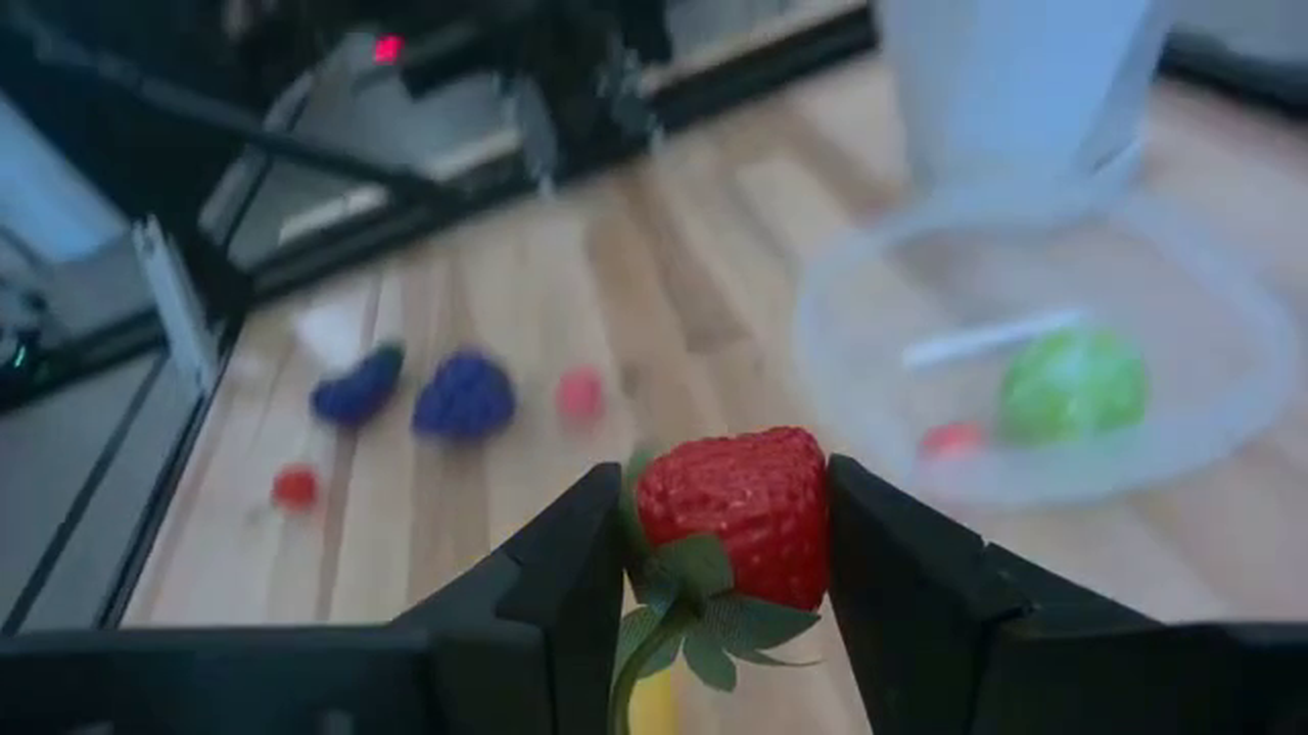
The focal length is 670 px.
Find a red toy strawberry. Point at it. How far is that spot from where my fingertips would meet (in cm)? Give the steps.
Where the fingertips would meet: at (721, 485), depth: about 10.9 cm
Red toy strawberry: at (724, 503), depth: about 9.0 cm
Ahead = object depth - fingertip depth = 9.0 - 10.9 = -1.9 cm
Right of the fingertips: about -0.1 cm
Down from the fingertips: about -0.1 cm
Distance = sqrt(ahead^2 + right^2 + down^2) = sqrt((-1.9)^2 + (-0.1)^2 + (-0.1)^2) = 1.9 cm
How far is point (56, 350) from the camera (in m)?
0.64
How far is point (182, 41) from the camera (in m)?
0.51
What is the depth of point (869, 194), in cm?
44.9
